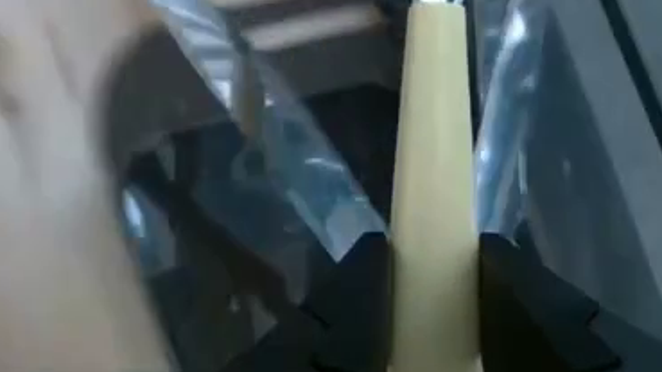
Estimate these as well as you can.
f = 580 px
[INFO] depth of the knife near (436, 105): 10.5 centimeters.
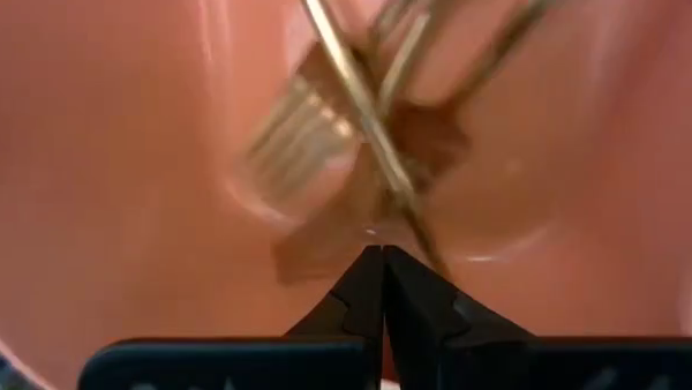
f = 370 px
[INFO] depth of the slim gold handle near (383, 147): 13.3 centimeters.
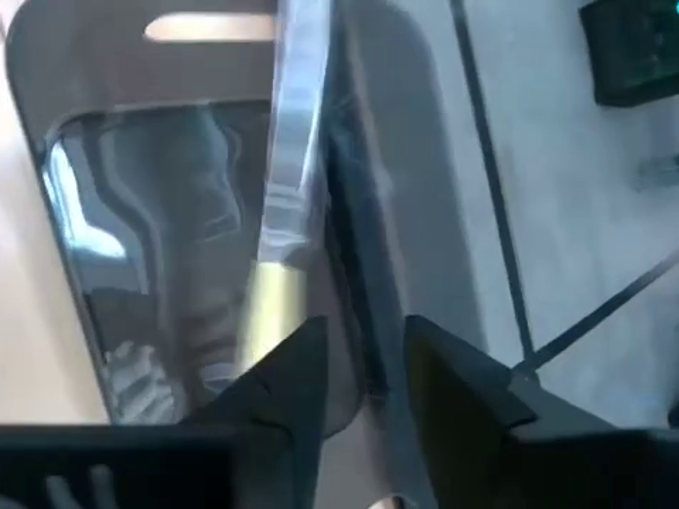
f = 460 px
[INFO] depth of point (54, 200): 16.9 centimeters.
